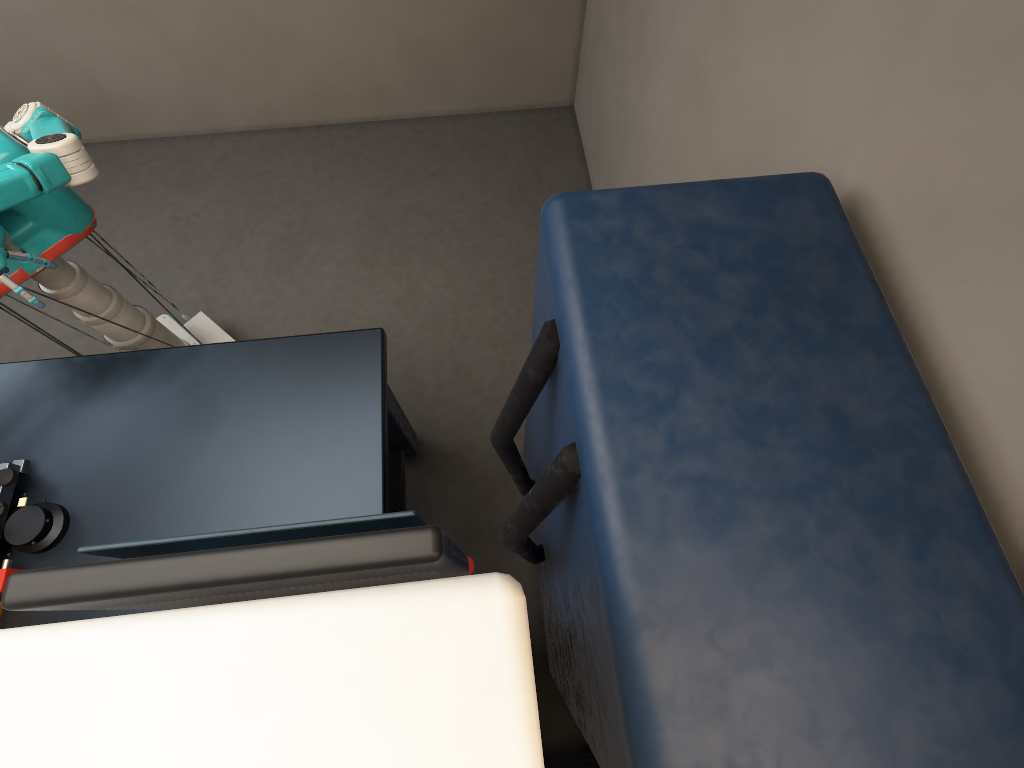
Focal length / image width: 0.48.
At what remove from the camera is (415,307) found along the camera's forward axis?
2486mm

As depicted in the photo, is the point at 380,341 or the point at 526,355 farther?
the point at 526,355

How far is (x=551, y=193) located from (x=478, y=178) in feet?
1.357

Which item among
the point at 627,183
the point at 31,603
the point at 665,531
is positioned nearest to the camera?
the point at 31,603

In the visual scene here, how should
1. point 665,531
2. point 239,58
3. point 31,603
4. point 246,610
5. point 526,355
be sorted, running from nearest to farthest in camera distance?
point 246,610 < point 31,603 < point 665,531 < point 526,355 < point 239,58

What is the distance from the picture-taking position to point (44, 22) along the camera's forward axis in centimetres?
234.6

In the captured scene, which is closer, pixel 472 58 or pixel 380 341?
pixel 380 341

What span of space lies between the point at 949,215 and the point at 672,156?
107.1 centimetres

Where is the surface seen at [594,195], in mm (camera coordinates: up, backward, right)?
(305, -824, 133)

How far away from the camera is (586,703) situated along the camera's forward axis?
0.880 meters

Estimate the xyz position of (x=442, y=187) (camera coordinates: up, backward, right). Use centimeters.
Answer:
(107.4, -278.9, -38.0)

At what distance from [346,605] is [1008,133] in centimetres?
89.8

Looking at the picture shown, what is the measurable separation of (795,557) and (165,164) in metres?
3.508

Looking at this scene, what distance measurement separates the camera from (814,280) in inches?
29.83

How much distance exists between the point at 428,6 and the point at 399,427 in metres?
2.070

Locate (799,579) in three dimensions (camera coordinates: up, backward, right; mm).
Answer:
(-227, -593, 334)

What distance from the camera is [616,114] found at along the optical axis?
7.262 feet

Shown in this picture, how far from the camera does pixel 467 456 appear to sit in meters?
2.191

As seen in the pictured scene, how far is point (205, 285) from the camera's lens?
8.325 ft

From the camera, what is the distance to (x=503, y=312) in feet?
8.120

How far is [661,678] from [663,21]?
72.53 inches

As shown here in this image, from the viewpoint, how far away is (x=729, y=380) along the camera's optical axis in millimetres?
693
